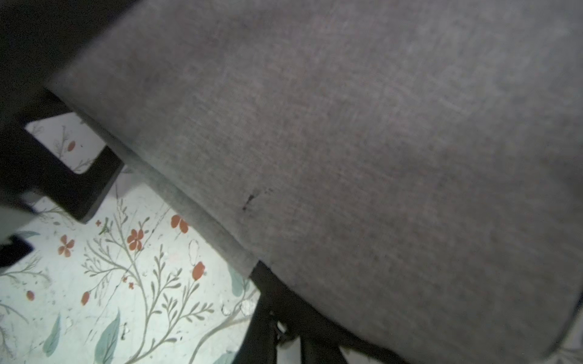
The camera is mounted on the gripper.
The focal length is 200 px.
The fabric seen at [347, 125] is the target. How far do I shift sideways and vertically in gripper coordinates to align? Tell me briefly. Shift 20 mm to the right and 71 mm up.
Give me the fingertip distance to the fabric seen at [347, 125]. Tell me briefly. My estimate: 75 mm.
